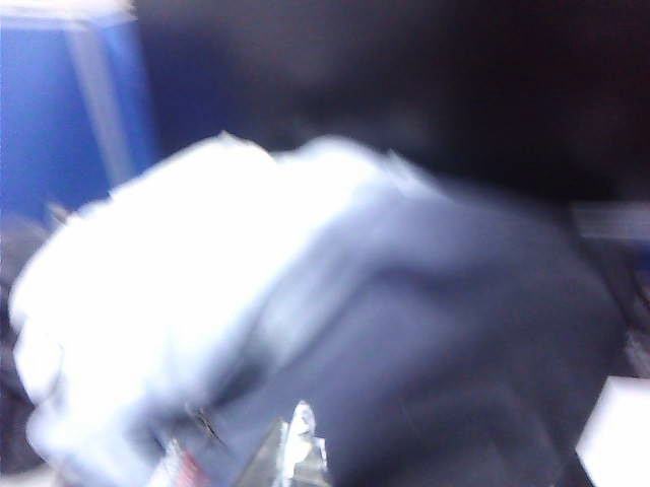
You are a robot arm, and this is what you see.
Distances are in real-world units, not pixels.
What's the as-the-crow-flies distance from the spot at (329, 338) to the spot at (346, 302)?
0.025 m
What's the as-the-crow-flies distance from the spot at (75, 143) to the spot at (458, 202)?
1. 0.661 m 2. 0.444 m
1
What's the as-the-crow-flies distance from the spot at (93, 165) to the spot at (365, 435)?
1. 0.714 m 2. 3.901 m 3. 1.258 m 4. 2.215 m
1
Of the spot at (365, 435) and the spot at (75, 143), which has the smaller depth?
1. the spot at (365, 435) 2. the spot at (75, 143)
1
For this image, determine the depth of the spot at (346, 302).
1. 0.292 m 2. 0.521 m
1
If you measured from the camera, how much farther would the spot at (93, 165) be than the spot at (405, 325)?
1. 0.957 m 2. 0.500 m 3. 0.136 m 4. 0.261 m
2
